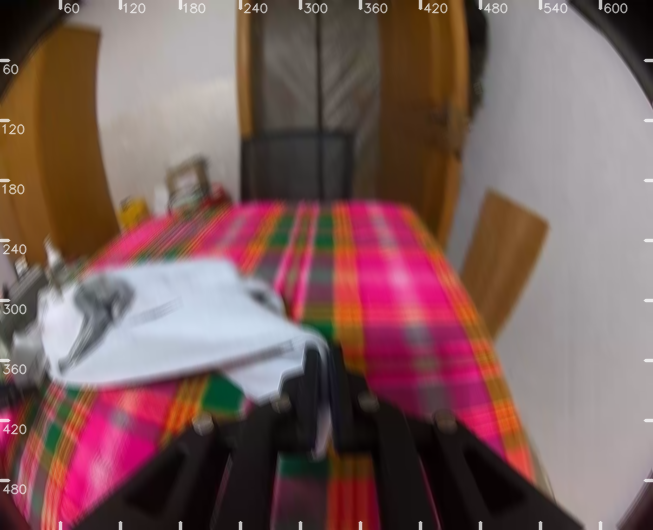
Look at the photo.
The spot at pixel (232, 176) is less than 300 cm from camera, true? Yes.
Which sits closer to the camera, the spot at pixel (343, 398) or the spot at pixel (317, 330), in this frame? The spot at pixel (343, 398).
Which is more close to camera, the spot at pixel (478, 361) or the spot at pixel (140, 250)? The spot at pixel (478, 361).
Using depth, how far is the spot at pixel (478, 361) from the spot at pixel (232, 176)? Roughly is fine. Approx. 138 cm.
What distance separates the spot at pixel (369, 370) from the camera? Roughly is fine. Approx. 21 cm.
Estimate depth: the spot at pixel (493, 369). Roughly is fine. Approx. 20 cm.
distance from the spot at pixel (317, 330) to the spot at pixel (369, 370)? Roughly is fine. Approx. 7 cm.
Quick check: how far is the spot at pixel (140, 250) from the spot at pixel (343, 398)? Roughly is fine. Approx. 53 cm.
